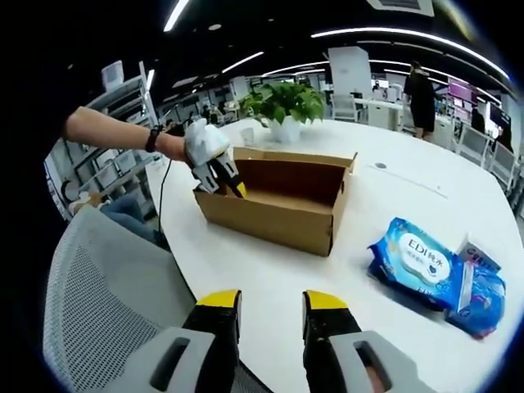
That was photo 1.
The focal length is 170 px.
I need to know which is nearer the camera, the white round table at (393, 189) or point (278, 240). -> point (278, 240)
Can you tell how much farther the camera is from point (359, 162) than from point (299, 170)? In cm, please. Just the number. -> 13.3
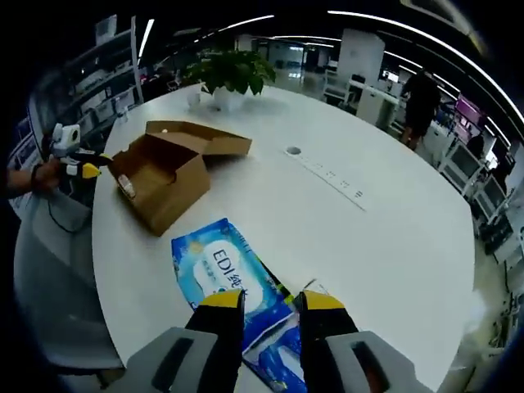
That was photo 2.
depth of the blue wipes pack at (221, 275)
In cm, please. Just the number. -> 21.3
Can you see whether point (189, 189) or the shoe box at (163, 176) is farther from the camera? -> shoe box at (163, 176)
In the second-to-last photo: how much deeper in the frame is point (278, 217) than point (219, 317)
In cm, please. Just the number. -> 19.4
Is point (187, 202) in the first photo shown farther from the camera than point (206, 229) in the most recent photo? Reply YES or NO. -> YES
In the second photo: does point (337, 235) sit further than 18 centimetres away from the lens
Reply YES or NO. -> YES
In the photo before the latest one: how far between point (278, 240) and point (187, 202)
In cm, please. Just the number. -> 34.3
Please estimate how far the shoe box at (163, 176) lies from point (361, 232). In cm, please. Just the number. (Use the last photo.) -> 47.9
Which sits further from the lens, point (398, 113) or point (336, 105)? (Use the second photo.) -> point (336, 105)
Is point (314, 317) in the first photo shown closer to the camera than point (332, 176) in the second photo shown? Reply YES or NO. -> YES
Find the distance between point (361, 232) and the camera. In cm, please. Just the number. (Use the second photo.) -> 30.7
